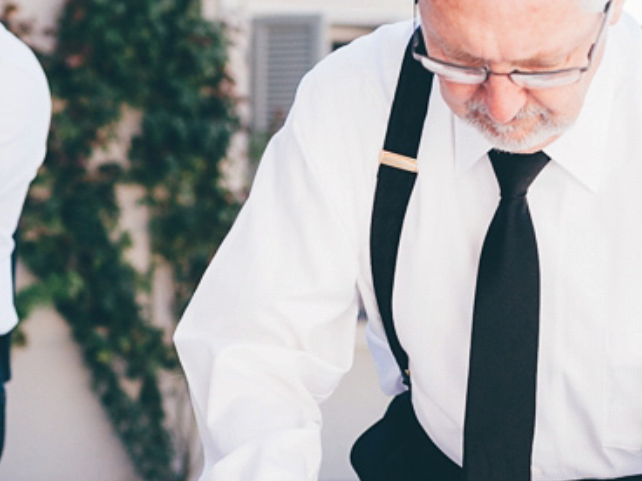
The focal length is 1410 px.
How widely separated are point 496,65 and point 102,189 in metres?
5.27

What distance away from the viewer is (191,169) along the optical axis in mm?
6817

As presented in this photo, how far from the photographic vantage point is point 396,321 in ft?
6.01

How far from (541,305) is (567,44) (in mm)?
364

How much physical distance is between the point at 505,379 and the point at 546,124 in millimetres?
317

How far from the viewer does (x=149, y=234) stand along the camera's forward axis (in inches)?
271

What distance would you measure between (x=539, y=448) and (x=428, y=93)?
47 centimetres

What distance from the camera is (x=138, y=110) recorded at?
682cm

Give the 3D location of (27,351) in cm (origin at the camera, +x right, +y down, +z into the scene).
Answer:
(-140, 53, 666)

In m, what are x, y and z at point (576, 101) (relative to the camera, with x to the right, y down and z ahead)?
(0.29, -0.16, 1.65)

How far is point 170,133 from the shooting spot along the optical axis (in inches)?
266

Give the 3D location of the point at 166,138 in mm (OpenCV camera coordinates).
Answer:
(-739, -487, 6754)

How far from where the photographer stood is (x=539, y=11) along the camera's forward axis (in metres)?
1.53

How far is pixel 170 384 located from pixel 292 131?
5.20m

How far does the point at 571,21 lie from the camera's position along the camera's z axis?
1.55 m

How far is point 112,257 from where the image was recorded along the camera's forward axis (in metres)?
6.68

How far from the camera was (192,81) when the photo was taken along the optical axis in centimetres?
684
